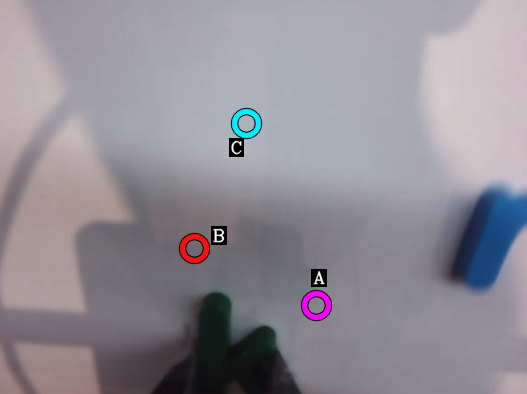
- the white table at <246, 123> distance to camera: 0.079 m
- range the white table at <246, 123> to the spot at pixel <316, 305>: 0.044 m
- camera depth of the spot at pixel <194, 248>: 0.089 m
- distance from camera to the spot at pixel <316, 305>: 0.092 m
